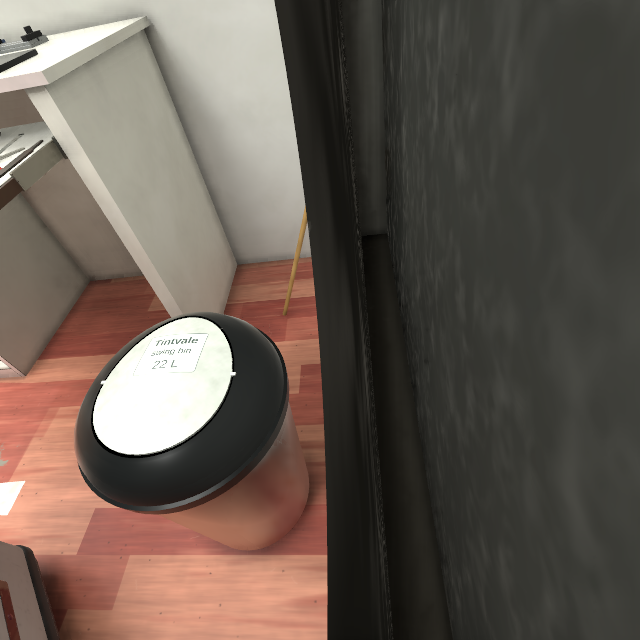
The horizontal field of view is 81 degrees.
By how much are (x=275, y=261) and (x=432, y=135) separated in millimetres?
1023

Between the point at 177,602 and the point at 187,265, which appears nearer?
the point at 177,602

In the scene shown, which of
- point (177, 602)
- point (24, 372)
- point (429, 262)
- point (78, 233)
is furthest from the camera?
point (78, 233)

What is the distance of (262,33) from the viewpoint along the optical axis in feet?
3.032

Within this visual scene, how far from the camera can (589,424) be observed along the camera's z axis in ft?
0.569

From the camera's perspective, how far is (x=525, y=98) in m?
0.210

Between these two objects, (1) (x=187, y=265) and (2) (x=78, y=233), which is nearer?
(1) (x=187, y=265)

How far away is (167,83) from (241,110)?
0.202 metres

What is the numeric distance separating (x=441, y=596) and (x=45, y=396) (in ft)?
3.927

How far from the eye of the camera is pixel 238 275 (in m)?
1.416

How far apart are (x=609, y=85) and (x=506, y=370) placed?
186mm

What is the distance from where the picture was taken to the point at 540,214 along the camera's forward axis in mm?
204

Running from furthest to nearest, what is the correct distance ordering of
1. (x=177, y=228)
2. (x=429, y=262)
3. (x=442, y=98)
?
(x=177, y=228)
(x=429, y=262)
(x=442, y=98)

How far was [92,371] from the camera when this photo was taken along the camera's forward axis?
119.2 cm

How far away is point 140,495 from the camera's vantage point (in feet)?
1.468

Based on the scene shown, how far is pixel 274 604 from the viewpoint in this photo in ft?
2.324

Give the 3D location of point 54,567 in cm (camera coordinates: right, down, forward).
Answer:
(-57.8, 53.9, 81.2)

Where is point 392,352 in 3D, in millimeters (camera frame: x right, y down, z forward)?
(207, 93, 1065)

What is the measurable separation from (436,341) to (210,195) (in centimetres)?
98.6

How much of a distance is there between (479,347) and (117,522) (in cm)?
91.3

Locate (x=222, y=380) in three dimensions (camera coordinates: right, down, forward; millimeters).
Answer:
(-131, 82, 503)

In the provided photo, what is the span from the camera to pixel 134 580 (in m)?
0.772
